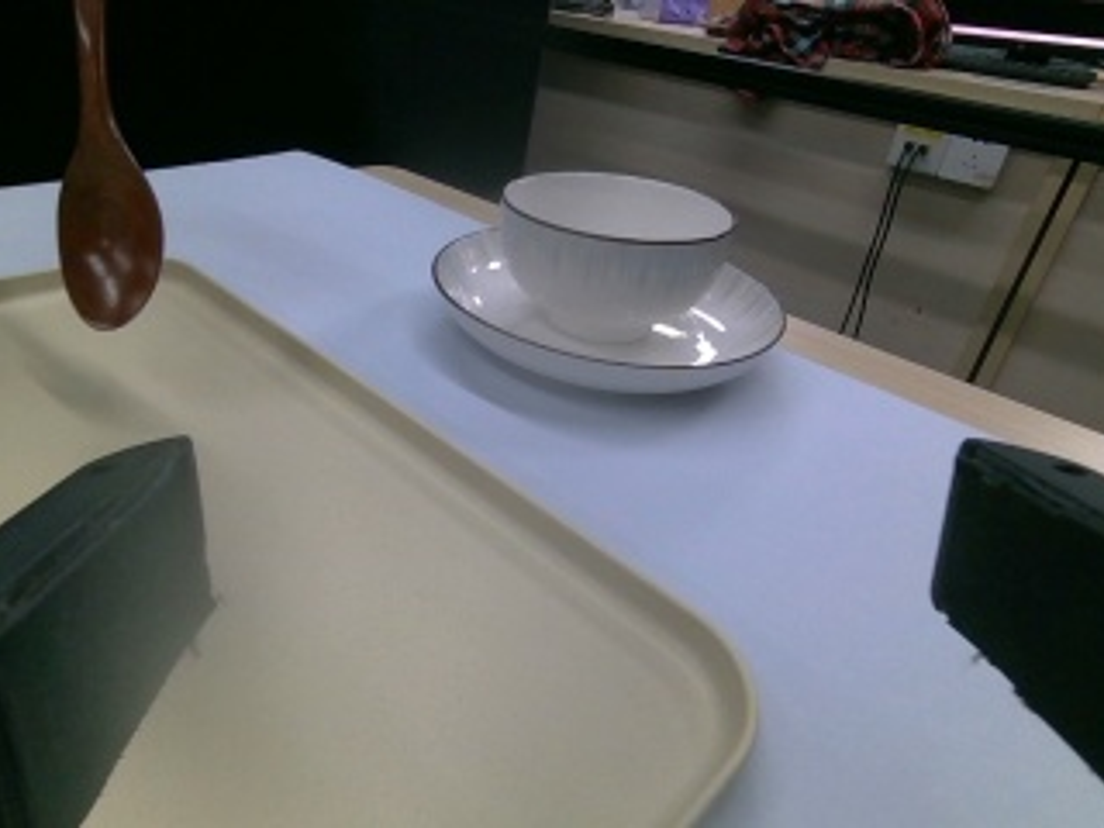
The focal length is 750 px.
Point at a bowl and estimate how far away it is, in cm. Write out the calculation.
Pixel: (608, 281)
Edge pixels: (505, 257), (722, 257)
Apparent size = 722 - 505 = 217 px
Actual size ≈ 9.9 cm
Distance from the camera = focal length * actual size / apparent size = 750 * 9.9 / 217 = 34.2 cm
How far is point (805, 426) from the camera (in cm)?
34.4
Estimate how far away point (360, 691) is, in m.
0.20
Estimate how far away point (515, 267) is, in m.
0.36
